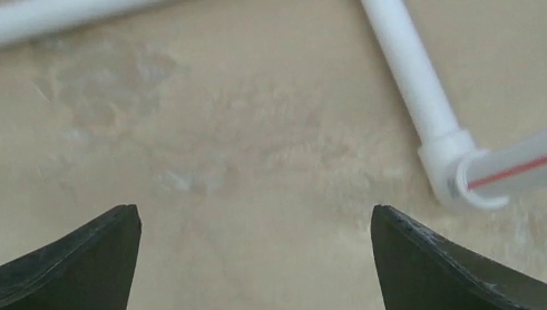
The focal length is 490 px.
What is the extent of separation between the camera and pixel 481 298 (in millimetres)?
80

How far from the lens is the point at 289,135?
1.054 ft

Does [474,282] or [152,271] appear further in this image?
[152,271]

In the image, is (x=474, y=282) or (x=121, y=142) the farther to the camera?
(x=121, y=142)

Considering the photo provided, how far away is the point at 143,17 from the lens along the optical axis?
333 mm

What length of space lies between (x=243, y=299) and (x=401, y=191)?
0.122m

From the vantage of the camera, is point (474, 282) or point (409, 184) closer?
point (474, 282)

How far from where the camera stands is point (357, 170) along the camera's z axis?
0.319 metres

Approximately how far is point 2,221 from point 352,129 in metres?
0.231

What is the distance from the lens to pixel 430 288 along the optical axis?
96mm

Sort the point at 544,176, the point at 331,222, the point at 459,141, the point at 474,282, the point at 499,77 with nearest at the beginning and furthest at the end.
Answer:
1. the point at 474,282
2. the point at 544,176
3. the point at 459,141
4. the point at 331,222
5. the point at 499,77

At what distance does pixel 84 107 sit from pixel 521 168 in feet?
0.851

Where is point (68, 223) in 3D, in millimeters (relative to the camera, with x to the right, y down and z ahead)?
(-129, 43, 301)

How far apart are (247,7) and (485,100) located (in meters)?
0.177

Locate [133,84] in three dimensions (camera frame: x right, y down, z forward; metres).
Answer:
(-0.095, -0.048, 0.322)

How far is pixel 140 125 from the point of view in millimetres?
317

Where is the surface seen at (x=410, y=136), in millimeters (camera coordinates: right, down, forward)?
(91, -13, 326)

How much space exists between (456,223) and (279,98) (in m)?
0.141

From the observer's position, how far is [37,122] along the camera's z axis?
0.313 metres

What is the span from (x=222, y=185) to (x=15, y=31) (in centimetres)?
16.7

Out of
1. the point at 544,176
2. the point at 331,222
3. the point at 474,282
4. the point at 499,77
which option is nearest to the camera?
the point at 474,282

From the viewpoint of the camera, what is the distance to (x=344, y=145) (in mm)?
322

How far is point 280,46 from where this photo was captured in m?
0.334
